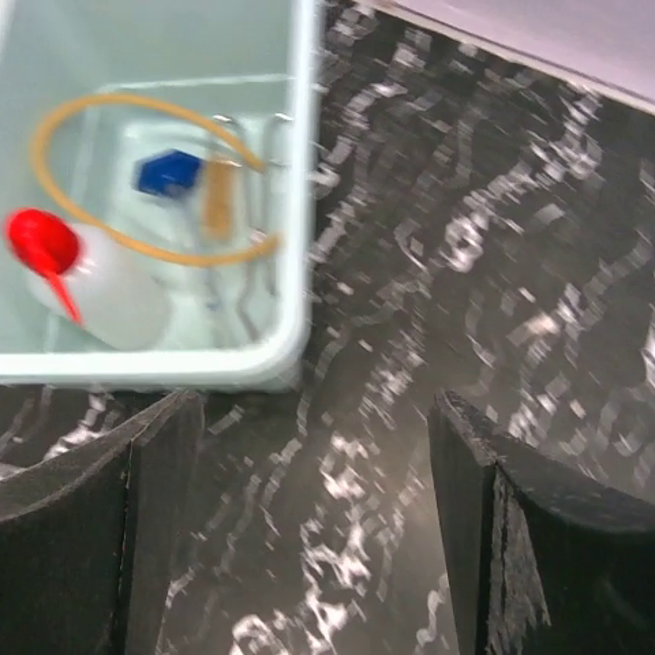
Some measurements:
Would a gripper entering from the left border of the photo reach the red-nozzled squeeze bottle near (89, 283) sooner than one entering from the right border? Answer: Yes.
With the gripper at the image centre, which of its sides is less likely to bump the red-nozzled squeeze bottle near (89, 283), right or left? Answer: Right.
